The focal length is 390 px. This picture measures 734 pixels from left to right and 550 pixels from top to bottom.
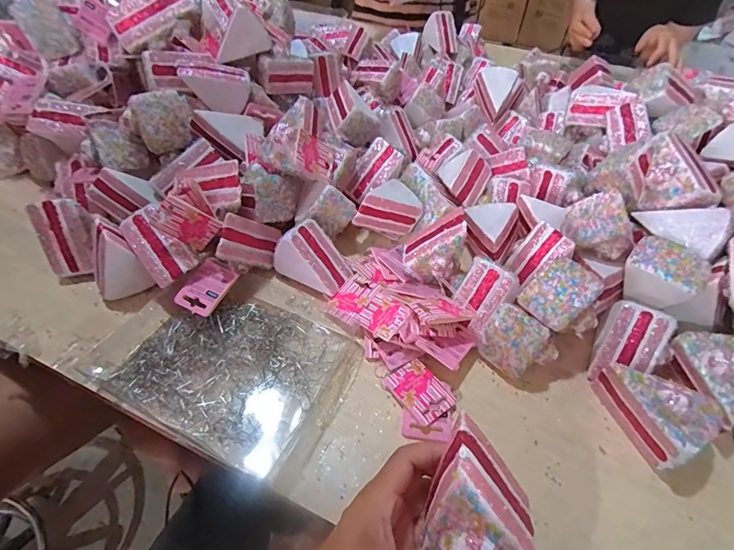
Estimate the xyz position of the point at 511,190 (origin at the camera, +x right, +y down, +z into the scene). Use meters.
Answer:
(0.202, -0.117, 0.542)

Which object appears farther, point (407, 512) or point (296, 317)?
point (296, 317)

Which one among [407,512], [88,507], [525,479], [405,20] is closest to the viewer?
[407,512]

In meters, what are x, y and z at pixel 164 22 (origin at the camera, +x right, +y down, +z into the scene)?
(-0.297, -0.370, 0.569)

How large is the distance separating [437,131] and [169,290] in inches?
18.70

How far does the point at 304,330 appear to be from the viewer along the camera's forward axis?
1.453 ft

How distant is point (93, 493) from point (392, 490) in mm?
1148

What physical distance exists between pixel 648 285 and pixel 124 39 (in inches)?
30.43

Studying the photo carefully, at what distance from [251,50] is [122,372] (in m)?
0.51

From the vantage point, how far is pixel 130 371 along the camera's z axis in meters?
0.40

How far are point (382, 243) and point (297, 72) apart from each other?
0.35 m

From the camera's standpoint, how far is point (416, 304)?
418 millimetres

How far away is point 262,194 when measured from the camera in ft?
1.51

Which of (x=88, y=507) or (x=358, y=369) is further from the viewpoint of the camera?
(x=88, y=507)

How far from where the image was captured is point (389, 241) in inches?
21.83

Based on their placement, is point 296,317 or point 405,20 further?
point 405,20

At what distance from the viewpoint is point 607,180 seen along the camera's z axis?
1.624 feet

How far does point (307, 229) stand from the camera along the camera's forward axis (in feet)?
1.53

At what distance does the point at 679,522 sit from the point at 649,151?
0.40 m

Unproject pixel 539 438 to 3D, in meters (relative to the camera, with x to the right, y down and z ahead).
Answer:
(0.165, 0.157, 0.372)

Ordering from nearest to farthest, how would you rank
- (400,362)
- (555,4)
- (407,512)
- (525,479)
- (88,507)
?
1. (407,512)
2. (525,479)
3. (400,362)
4. (88,507)
5. (555,4)

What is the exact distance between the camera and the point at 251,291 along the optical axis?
48.6cm

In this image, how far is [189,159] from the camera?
1.656 feet
